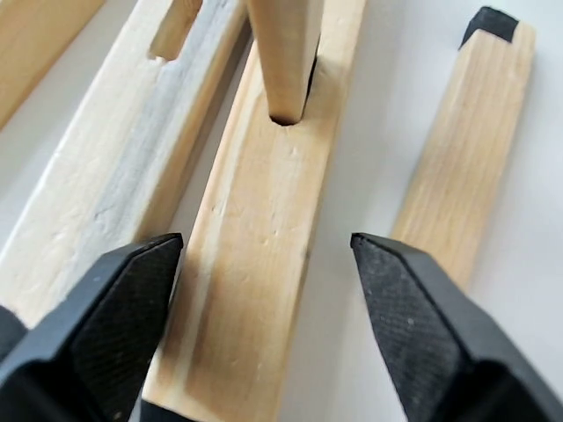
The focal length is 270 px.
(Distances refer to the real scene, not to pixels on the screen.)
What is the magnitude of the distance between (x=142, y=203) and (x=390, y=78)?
0.116 meters

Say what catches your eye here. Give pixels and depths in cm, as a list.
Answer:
- outer leg [265, 221]: 8.9 cm

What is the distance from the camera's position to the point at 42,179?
0.090 meters

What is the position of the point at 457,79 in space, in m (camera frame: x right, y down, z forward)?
(0.075, -0.061, 0.110)

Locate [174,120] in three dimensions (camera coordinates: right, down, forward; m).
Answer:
(-0.036, -0.037, 0.094)

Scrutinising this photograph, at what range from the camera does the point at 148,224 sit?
9.0 cm

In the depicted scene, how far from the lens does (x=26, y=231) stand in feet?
0.282

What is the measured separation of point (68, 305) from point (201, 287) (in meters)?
0.034

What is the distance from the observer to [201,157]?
0.113 meters

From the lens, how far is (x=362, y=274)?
92 millimetres

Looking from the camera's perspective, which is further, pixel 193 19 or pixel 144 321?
pixel 193 19

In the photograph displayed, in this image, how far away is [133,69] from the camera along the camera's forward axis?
0.098m

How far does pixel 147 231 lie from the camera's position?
0.298 feet

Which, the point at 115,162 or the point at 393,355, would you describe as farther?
the point at 115,162

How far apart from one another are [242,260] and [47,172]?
7.3 cm

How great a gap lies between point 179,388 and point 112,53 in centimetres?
11.9

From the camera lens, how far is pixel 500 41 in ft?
0.363
